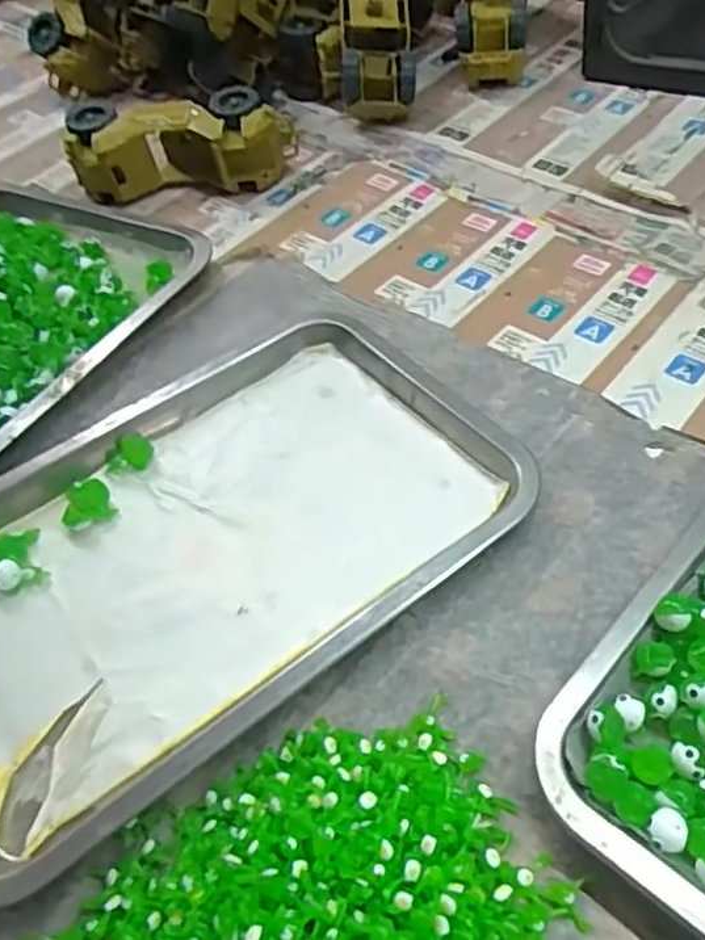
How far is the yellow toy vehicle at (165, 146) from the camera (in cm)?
63.2
